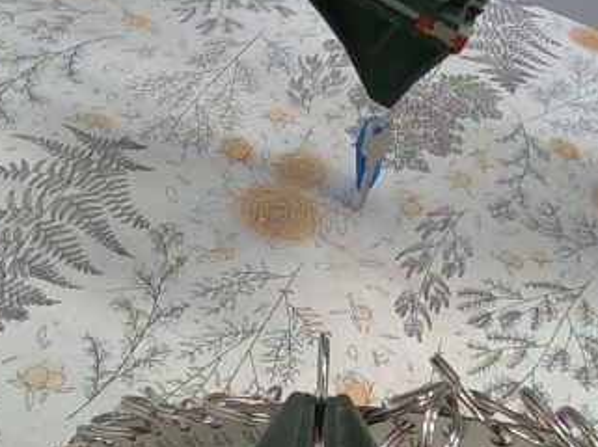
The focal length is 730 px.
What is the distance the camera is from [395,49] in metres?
0.32

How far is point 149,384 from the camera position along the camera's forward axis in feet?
0.98

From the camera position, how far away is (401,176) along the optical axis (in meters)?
0.43

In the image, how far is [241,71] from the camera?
0.49 metres

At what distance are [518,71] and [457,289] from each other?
24.5cm

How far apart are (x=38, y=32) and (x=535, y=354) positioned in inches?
14.20

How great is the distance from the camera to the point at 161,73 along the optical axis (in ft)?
1.54

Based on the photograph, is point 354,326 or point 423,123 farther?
point 423,123

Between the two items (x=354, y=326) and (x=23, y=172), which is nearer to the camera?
(x=354, y=326)

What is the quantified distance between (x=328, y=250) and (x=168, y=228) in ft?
0.27

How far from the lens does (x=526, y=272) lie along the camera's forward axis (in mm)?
388

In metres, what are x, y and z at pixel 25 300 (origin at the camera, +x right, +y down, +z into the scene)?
(-0.120, 0.035, 0.323)

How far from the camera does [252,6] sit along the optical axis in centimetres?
55.1

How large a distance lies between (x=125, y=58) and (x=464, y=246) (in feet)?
0.80

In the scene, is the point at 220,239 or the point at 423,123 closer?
the point at 220,239

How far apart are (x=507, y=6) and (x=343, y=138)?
0.27 meters

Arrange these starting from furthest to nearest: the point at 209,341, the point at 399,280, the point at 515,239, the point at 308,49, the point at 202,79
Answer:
the point at 308,49 > the point at 202,79 > the point at 515,239 > the point at 399,280 > the point at 209,341

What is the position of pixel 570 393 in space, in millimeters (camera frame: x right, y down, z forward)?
(129, 80, 330)

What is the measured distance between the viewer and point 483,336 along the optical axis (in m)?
0.35

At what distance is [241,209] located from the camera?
0.39m

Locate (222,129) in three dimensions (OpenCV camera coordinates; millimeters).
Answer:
(-44, -54, 437)

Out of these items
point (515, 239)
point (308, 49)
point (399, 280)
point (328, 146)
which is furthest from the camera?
point (308, 49)

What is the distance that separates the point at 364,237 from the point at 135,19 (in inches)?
9.33
